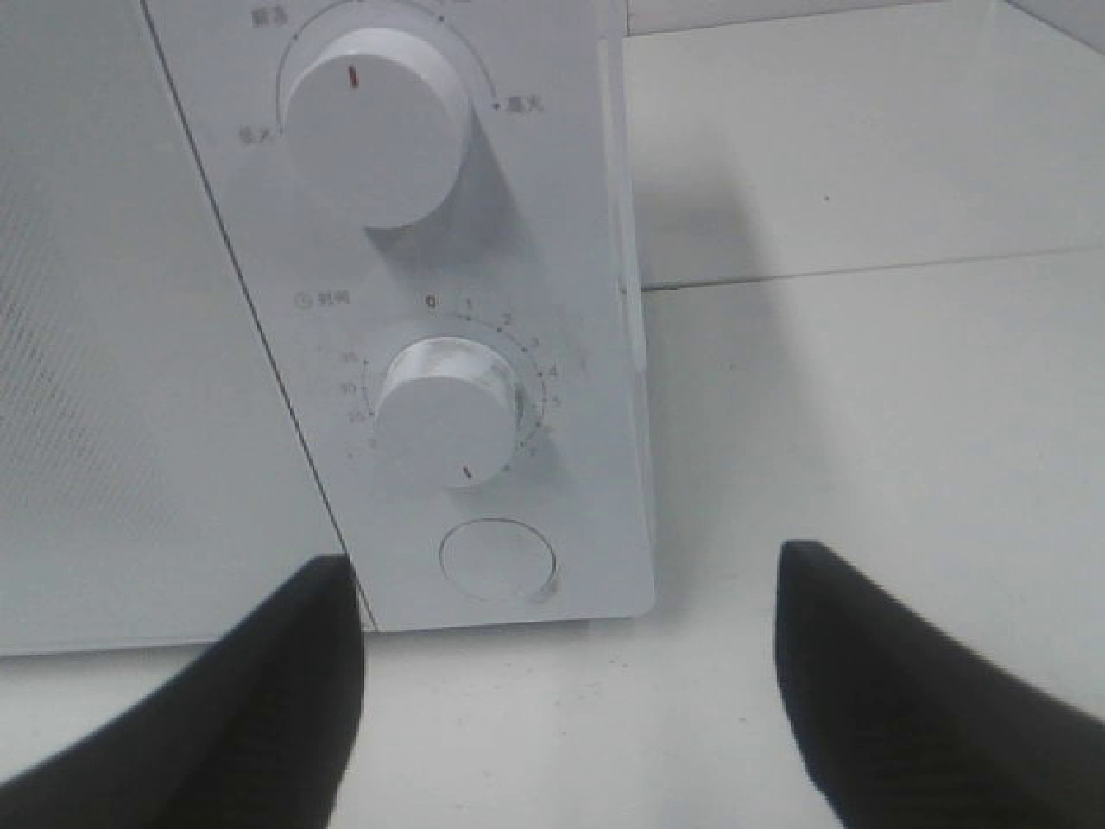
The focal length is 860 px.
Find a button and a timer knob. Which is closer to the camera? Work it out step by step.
Button: at (499, 563), depth ≈ 25.7 cm
Timer knob: at (446, 410), depth ≈ 21.0 cm
Comparison: 21.0 < 25.7
Answer: timer knob
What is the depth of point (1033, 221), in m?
0.501
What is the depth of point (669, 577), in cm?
30.7
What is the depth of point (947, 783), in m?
0.072
